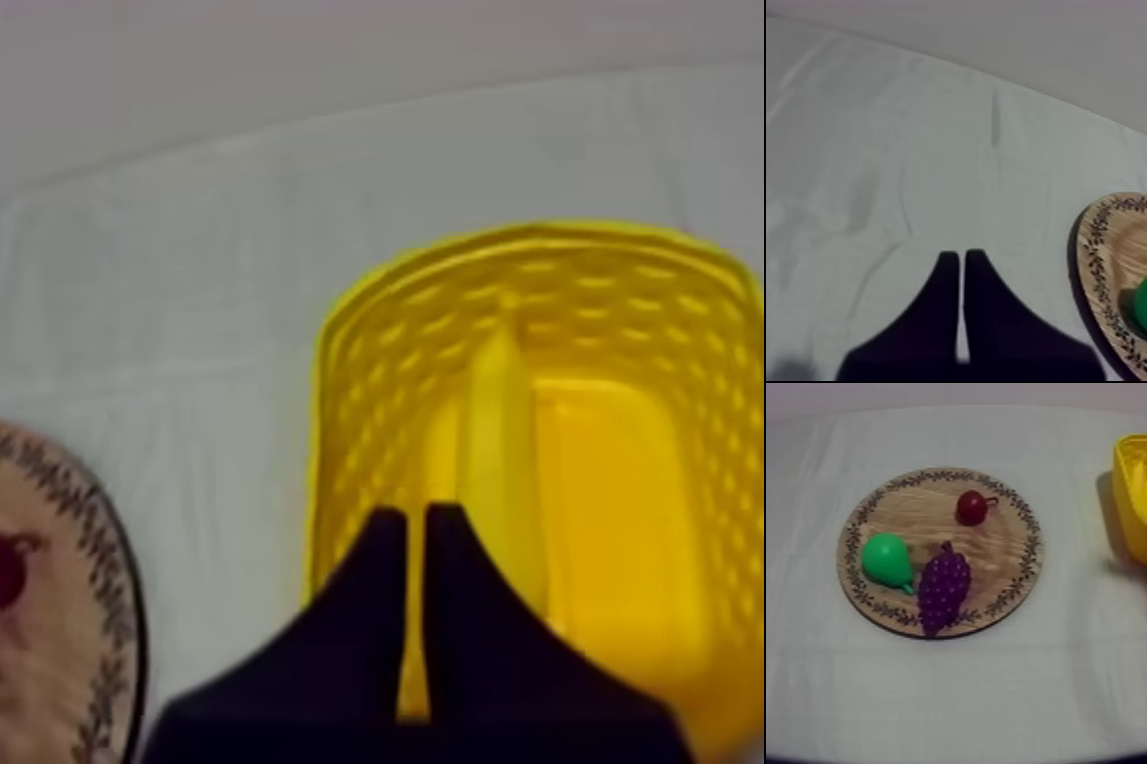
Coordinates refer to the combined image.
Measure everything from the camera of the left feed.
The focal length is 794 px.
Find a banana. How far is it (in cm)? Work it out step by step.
Location: (498, 431)
Edge pixels: (460, 467), (535, 461)
Apparent size = √((535 - 460)² + (467 - 461)²) = 75 px
Physical size ≈ 3.6 cm
Depth = focal length · physical size / apparent size = 794 · 3.6 / 75 = 38.1 cm
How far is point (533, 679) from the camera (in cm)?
7.8
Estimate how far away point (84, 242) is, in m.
0.51
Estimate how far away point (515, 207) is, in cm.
47.2
